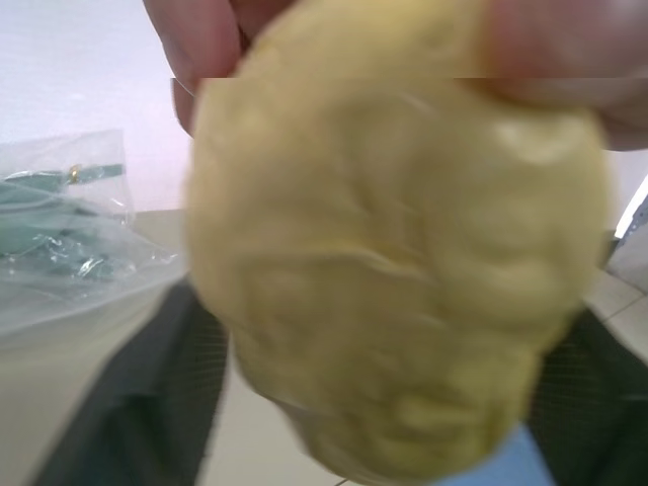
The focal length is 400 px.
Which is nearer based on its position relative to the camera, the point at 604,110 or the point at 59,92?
the point at 604,110

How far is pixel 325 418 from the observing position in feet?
0.213

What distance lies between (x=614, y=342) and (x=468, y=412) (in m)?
0.028

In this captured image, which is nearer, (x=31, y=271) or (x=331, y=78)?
(x=331, y=78)

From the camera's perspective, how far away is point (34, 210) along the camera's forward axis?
40.5 centimetres

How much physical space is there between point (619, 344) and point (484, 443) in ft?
0.091

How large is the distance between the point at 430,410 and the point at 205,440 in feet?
0.137

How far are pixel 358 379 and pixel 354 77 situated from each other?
4.6 centimetres

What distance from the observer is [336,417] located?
64 mm

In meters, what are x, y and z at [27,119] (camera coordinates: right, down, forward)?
(-0.383, -0.160, 0.509)

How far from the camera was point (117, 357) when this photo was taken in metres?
0.063

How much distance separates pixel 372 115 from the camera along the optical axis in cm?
6.1

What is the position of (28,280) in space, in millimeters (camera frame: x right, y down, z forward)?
(-260, 33, 346)

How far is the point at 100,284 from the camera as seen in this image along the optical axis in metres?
0.381

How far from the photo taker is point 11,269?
0.348 metres

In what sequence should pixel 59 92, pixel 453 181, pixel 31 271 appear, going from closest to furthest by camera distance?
pixel 453 181 → pixel 31 271 → pixel 59 92

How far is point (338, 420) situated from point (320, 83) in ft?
0.175

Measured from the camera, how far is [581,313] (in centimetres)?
7.0

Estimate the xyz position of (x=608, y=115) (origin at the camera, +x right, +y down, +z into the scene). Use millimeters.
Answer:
(46, -21, 64)

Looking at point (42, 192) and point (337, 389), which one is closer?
point (337, 389)

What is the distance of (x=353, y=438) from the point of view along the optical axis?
0.064m

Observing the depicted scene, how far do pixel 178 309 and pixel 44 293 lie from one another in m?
0.353

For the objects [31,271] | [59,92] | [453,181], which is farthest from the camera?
[59,92]
